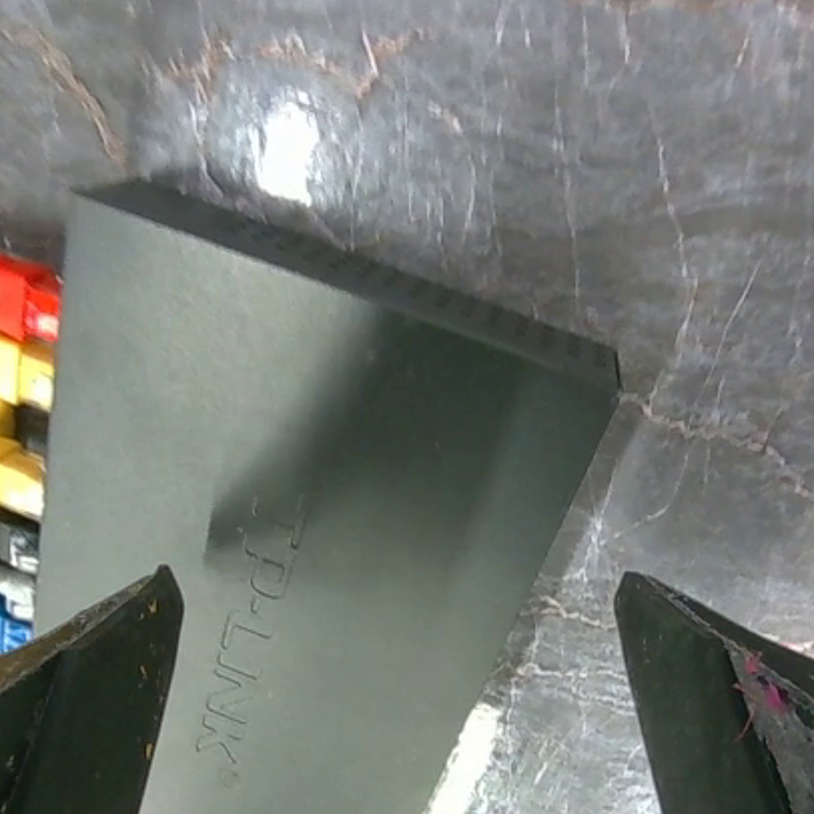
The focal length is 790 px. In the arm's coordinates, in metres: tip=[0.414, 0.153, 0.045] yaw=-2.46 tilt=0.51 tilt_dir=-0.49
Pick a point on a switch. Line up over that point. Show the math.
Switch: pixel (313, 544)
Going straight down, the gripper lands at: (401, 582)
Error right in the picture ≈ -0.018 m
Error up in the picture ≈ 0.007 m
Picture right, in the arm's axes = (cos(yaw), sin(yaw)) = (cos(-2.46), sin(-2.46)) = (-0.777, -0.630)
Picture up, in the arm's axes = (-sin(yaw), cos(yaw)) = (0.630, -0.777)
Move = error right × picture right + error up × picture up = -0.018 × (-0.777, -0.630) + 0.007 × (0.630, -0.777) = (0.018, 0.006) m
Goal = tip + move = (0.414, 0.153) + (0.018, 0.006) = (0.432, 0.159) m
Distance to move = √(0.018² + 0.006²) = 0.019 m
Lined up already (within 0.02 m)? 0.019 < 0.02, so yes
